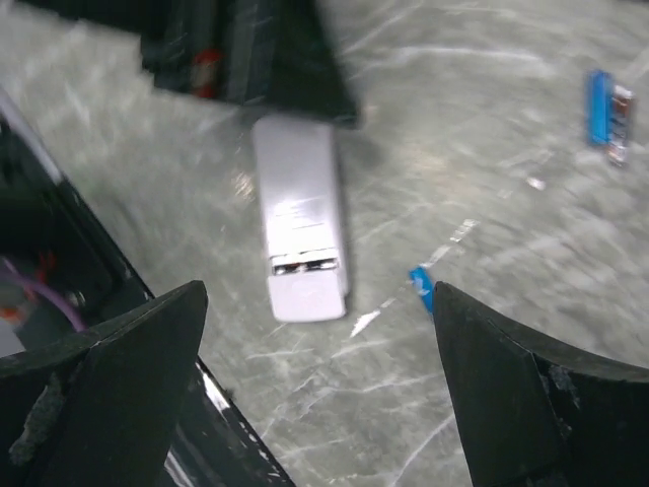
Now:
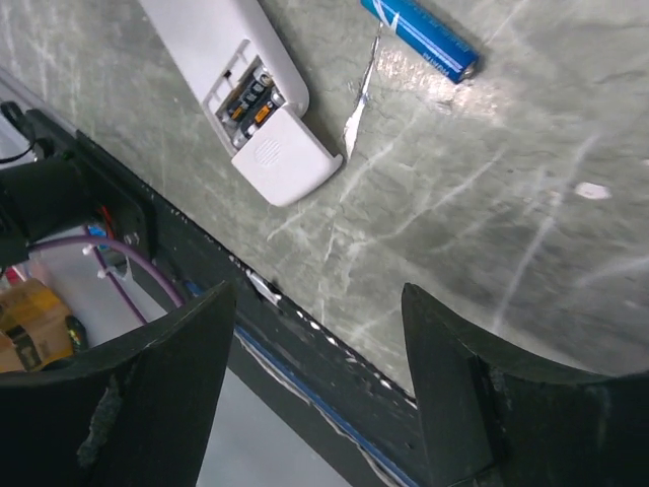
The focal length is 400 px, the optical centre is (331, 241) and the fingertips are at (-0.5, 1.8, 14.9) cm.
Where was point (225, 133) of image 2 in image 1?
[271, 266]
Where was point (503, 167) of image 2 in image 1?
[442, 379]
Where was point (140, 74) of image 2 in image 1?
[197, 193]
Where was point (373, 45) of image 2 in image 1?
[400, 289]
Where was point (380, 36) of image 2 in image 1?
[406, 287]
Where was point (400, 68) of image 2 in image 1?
[410, 307]
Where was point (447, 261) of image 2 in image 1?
[389, 419]
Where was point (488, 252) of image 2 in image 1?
[417, 420]
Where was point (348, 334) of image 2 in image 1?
[282, 452]
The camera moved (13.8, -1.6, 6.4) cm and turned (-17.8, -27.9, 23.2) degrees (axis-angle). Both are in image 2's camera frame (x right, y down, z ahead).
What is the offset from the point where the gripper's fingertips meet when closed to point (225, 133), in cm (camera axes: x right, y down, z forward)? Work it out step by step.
Same point in image 1: (271, 266)
Lens distortion: small
With the camera's turn undone = (271, 266) rotated by (17.8, 27.9, -23.2) degrees = (458, 120)
Parallax in x = 458 − 225 = 233 px
Pixels from centre = 458 − 331 = 127 px
Depth = (focal length × move right − pixels from centre × move ahead) / parallax = (400 × 13.8 − 127 × 6.4) / 233 = (5520 − 812.8) / 233 = 4707.2 / 233 = 20.2 cm
Right of the camera = (x − centre x) × depth / focal length = (225 − 331) × 20.2 / 400 = -5.4 cm
Down from the camera = (y − centre y) × depth / focal length = (133 − 241) × 20.2 / 400 = -5.5 cm
From the fingertips = (right, down, depth) − fingertips = (-5.4, -5.5, 20.2) − (-0.5, 1.8, 14.9) = (-4.9, -7.3, 5.3) cm
Is that point where the fingertips would close? no
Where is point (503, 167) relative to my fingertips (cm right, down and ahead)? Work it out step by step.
Same point in image 1: (442, 379)
Lens distortion: small
With the camera's turn undone = (442, 379) rotated by (17.8, 27.9, -23.2) degrees = (731, 157)
Parallax in x = 731 − 503 = 228 px
Pixels from centre = 731 − 331 = 400 px
Depth = (focal length × move right − pixels from centre × move ahead) / parallax = (400 × 13.8 − 400 × 6.4) / 228 = (5520 − 2560) / 228 = 2960 / 228 = 13.0 cm
Right of the camera = (x − centre x) × depth / focal length = (503 − 331) × 13.0 / 400 = 5.6 cm
Down from the camera = (y − centre y) × depth / focal length = (167 − 241) × 13.0 / 400 = -2.4 cm
From the fingertips = (right, down, depth) − fingertips = (5.6, -2.4, 13.0) − (-0.5, 1.8, 14.9) = (6.1, -4.2, -1.9) cm
Is that point where the fingertips would close? no
